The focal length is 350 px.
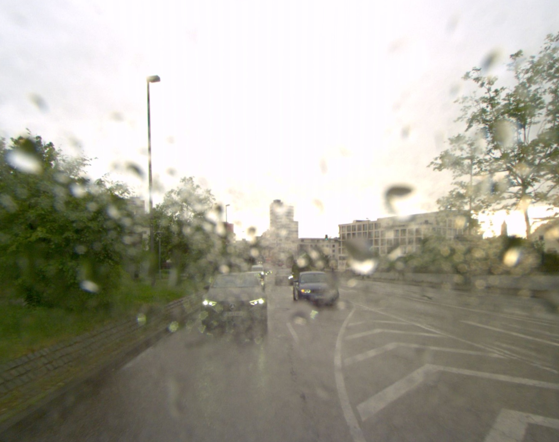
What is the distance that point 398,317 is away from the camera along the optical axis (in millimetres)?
11032

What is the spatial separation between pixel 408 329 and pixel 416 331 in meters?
0.32

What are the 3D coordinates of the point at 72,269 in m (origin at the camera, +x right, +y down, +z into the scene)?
(-4.17, 0.99, 6.90)

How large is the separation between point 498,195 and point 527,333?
16304mm

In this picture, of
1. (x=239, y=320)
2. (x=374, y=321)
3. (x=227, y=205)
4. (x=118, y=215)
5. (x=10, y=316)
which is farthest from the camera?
(x=227, y=205)

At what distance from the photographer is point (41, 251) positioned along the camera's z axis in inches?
271

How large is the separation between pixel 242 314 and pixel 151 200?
9.16 metres

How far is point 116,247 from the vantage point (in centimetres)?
749

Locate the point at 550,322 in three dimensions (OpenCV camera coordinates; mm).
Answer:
(7691, 2917, 9843)

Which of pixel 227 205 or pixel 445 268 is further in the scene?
pixel 227 205

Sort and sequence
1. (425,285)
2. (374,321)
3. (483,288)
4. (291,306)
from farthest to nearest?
(425,285) → (483,288) → (291,306) → (374,321)

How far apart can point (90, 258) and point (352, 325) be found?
277 inches

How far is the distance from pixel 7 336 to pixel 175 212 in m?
49.3

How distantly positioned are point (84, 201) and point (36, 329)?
2647mm

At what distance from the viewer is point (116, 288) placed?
767cm

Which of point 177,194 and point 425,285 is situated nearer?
point 425,285

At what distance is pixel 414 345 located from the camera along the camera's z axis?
7202mm

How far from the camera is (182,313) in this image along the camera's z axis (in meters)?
12.1

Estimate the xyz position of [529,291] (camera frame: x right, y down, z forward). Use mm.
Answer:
(15289, 4386, 21520)

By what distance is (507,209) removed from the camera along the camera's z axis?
75.0ft

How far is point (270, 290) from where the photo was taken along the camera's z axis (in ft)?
87.1

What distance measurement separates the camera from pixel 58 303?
7095mm

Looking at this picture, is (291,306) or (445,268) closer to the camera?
(291,306)
